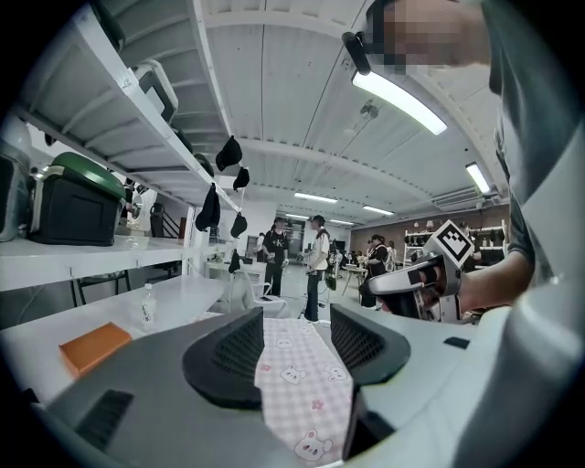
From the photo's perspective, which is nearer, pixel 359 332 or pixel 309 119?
pixel 359 332

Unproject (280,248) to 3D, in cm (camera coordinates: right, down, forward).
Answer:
(-26.6, 20.4, 244.4)

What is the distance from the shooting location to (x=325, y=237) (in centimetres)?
200.8

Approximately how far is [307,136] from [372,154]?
1255mm

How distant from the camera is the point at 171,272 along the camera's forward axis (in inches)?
61.34

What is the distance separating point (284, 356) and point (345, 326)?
569mm

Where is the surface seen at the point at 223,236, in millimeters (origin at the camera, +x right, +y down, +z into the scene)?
(-2701, -20, 4856)

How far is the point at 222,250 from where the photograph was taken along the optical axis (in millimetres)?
1102

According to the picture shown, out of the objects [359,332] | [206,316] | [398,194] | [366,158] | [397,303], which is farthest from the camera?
[398,194]

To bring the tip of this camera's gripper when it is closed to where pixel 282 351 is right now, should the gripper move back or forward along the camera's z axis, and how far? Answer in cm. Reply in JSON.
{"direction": "forward", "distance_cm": 37.5}

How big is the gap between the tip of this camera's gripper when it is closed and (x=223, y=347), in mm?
70

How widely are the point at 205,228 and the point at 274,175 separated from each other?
10.499ft

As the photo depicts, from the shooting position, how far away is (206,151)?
1025 millimetres

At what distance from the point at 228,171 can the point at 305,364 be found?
1.746 m

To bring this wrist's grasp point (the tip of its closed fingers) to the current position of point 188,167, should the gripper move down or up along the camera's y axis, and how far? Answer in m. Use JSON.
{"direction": "up", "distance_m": 0.375}

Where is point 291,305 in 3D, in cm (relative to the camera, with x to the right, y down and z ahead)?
(-7.1, 126.4, 236.3)

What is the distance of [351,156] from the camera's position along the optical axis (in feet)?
7.701

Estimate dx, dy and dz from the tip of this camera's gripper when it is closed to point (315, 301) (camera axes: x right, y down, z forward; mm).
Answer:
(295, 887, 1778)

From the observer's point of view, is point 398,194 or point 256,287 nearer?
point 256,287

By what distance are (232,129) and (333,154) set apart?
1.863 m

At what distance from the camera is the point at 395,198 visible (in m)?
3.594

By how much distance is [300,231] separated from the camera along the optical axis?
17.605 feet

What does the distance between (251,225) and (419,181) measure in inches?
213.13

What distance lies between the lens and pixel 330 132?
1.823 metres

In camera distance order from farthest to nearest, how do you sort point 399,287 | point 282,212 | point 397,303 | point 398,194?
point 282,212, point 398,194, point 397,303, point 399,287

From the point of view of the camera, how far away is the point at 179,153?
39.4 centimetres

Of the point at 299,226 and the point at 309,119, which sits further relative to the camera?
the point at 299,226
